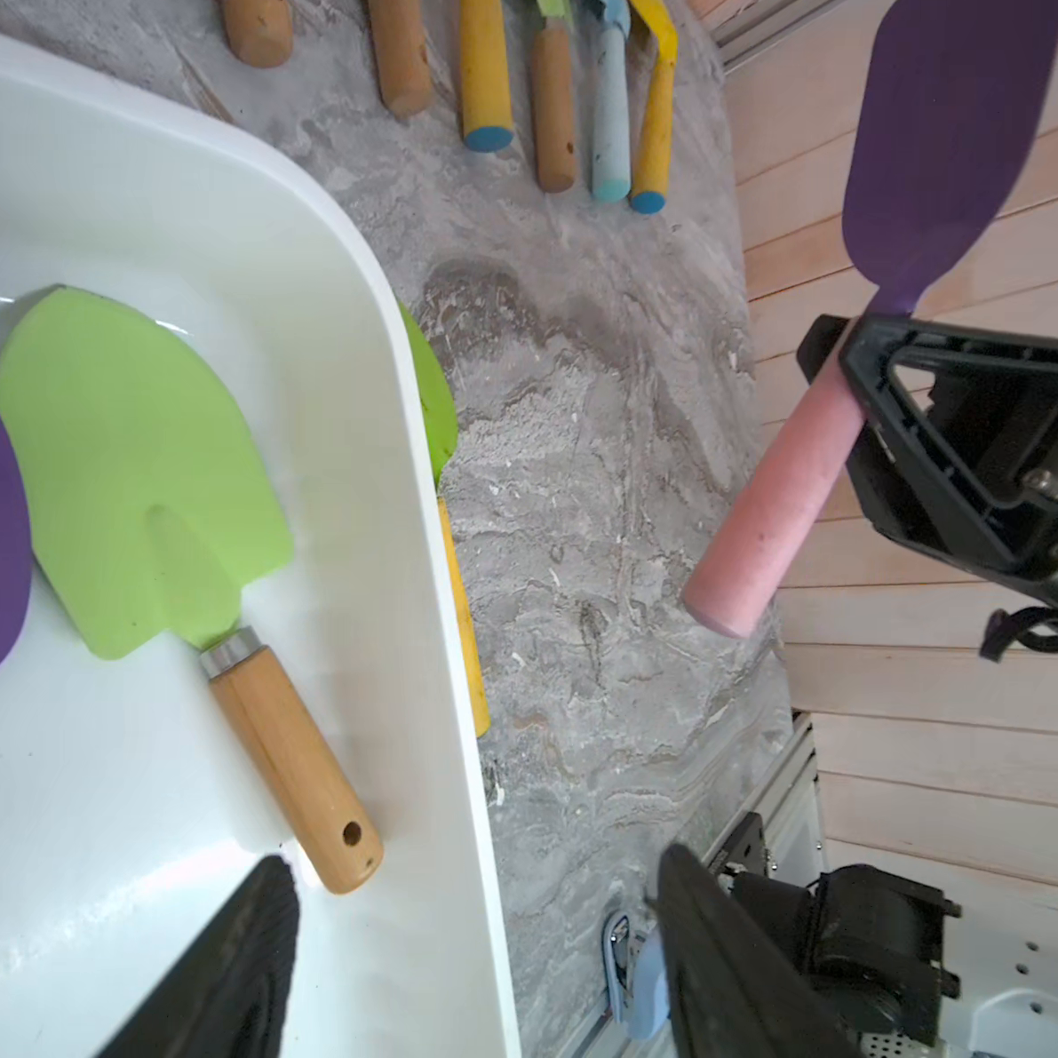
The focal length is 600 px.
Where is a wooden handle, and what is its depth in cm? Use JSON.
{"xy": [276, 730], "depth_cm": 18.8}
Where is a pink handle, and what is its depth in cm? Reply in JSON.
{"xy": [809, 438], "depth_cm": 17.2}
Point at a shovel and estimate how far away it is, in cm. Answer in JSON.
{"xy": [158, 522], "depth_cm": 18.0}
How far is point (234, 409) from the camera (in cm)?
19.6
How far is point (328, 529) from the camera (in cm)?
20.4
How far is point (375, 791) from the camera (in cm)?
21.2
